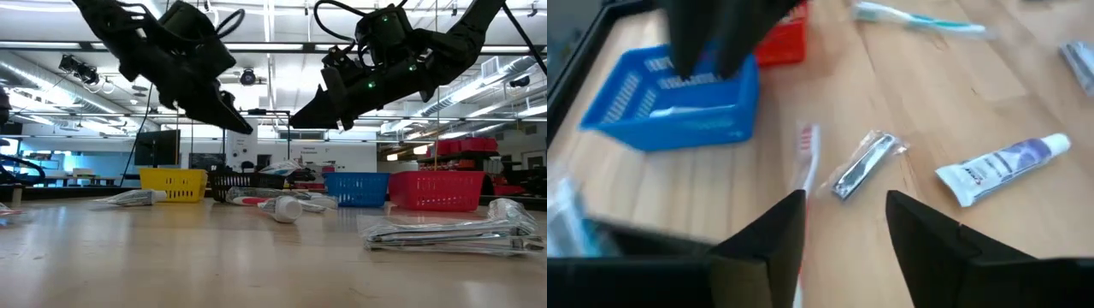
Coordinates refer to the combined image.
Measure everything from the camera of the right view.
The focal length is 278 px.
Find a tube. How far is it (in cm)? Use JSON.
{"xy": [1000, 167], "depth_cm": 20.7}
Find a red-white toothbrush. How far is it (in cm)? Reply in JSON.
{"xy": [805, 154], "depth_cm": 26.1}
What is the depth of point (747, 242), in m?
0.066
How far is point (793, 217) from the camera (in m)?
0.082
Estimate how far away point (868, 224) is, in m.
0.215
